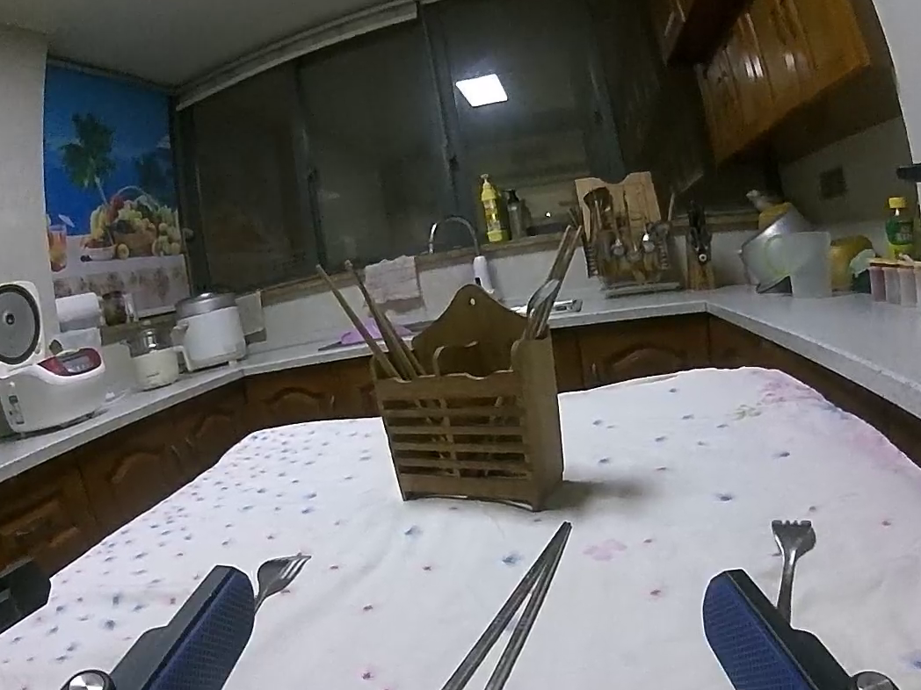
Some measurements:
**Question:** how wide would u say the wooden slatted utensil holder is
(1) 29.1 cm
(2) 8.6 cm
(3) 15.8 cm
**Answer:** 3

**Question:** Could you work out the distance between the fork at (794, 535) and the wooden slatted utensil holder at (475, 427)?
(1) 26.0 cm
(2) 6.6 cm
(3) 51.5 cm
(4) 13.1 cm
**Answer:** 1

**Question:** How far into the scene is the wooden slatted utensil holder, counting from the camera?
(1) 80.7 cm
(2) 24.4 cm
(3) 44.4 cm
(4) 13.4 cm
**Answer:** 3

